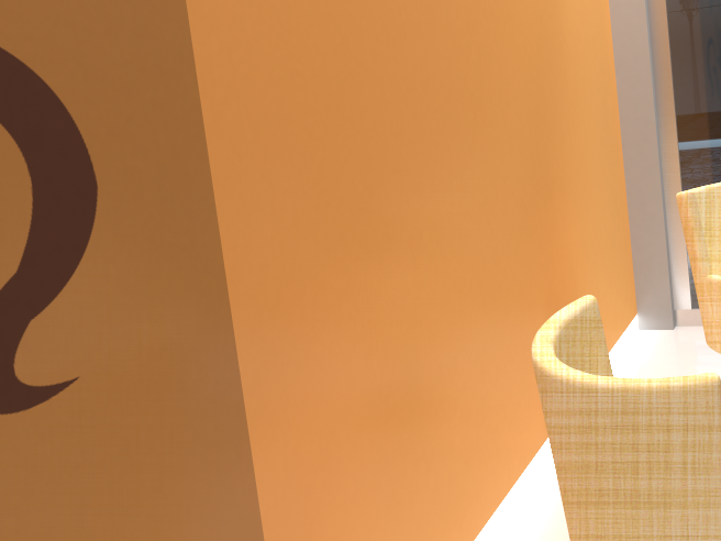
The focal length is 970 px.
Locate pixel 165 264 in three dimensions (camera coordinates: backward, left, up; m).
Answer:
(-1.80, 0.36, 0.01)

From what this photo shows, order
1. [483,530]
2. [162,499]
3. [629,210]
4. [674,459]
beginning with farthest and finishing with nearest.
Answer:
[629,210], [483,530], [162,499], [674,459]

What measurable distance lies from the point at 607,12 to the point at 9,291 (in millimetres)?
4523

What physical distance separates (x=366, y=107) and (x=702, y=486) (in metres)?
1.35

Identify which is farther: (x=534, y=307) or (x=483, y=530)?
(x=534, y=307)

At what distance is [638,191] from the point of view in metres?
5.52

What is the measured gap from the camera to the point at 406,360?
8.97 ft

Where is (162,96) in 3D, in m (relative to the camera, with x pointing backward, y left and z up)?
(-1.81, 0.37, 0.32)

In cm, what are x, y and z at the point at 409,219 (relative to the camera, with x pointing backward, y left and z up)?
(-279, -14, 15)

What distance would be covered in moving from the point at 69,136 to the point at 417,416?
4.89 feet

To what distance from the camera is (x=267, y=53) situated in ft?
7.01

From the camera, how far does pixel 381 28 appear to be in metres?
2.67

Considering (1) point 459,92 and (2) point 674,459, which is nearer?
(2) point 674,459

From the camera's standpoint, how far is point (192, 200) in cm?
188

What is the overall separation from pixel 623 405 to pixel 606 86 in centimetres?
383

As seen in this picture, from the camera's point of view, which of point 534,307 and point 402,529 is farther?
point 534,307

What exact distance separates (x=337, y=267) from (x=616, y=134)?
11.2ft

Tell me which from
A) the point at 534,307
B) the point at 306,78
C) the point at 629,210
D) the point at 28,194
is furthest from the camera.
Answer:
the point at 629,210

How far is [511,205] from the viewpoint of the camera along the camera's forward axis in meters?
3.64

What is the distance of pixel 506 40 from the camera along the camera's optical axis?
366cm

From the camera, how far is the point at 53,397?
1.55 meters

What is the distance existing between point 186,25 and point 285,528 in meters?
1.08

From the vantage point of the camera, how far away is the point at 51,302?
1551 millimetres
